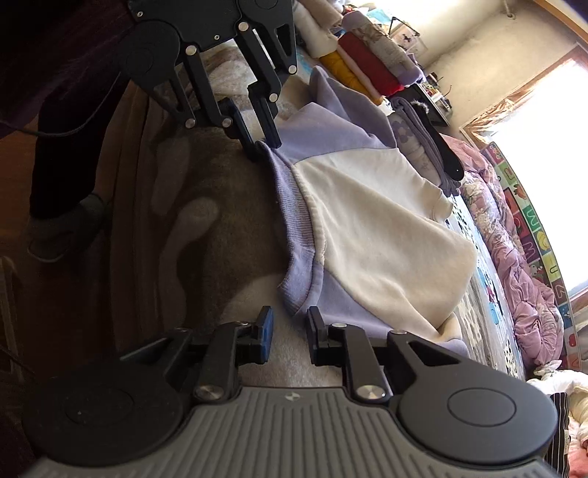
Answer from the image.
Between the spot at pixel x=397, y=257 and the spot at pixel x=276, y=382, the more distant from the lens is the spot at pixel x=397, y=257.
As the crow flies, the pink quilt at x=522, y=257 to the spot at pixel x=164, y=69 is 1.881 m.
distance from the spot at pixel x=276, y=382 to the spot at pixel x=450, y=236 is roughly 0.289 m
Comparing how far the spot at pixel x=408, y=291 and the spot at pixel x=450, y=236 are from the camera, the farther is the spot at pixel x=450, y=236.
The spot at pixel x=409, y=49 is more remote from the camera than the spot at pixel x=298, y=267 by 1.474 m.
Between the spot at pixel x=408, y=291 and the spot at pixel x=298, y=267, the distance is 0.138 m.
